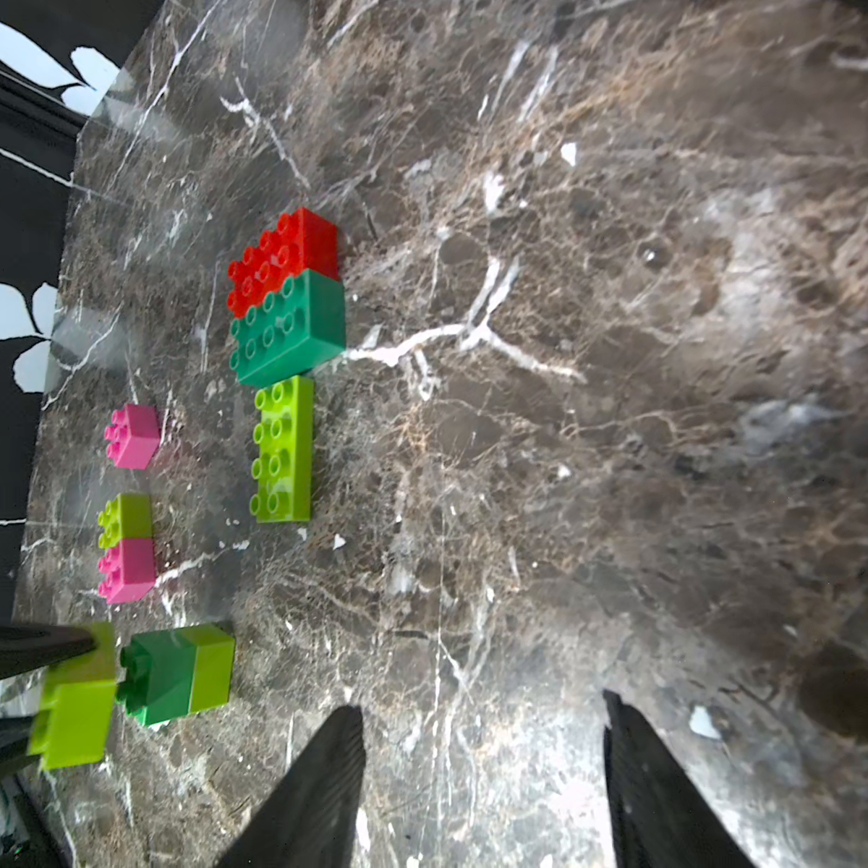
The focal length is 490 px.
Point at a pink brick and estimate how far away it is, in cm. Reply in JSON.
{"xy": [136, 435], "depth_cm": 34.2}
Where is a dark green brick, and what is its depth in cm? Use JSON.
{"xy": [289, 330], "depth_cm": 21.1}
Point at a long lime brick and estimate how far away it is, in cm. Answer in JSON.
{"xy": [283, 449], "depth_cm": 22.8}
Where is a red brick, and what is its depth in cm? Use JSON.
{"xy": [286, 252], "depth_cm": 21.8}
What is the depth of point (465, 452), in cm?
17.2
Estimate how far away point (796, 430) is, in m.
0.111
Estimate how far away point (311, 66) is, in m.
0.272
